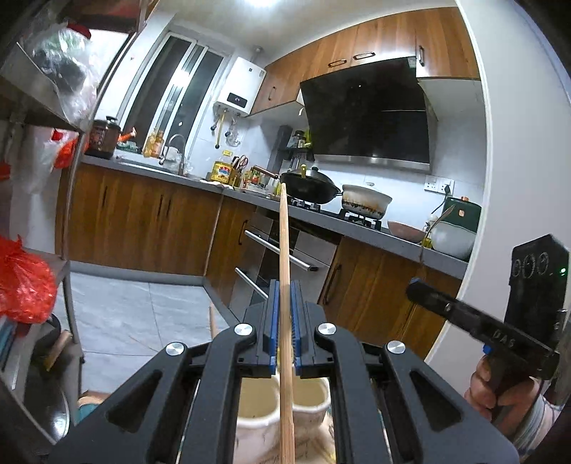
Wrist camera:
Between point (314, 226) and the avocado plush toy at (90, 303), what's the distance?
I'd need a view that shows the avocado plush toy, and this one doesn't.
Give a pixel on a kitchen counter, and its distance along the optical axis in cm.
(333, 223), 71.5 cm
Camera-to-point (203, 136) range?
181.1 cm
Give the pixel coordinates of a black wok.
(311, 186)
Point (258, 256) to point (134, 192), how far?
89.9 cm
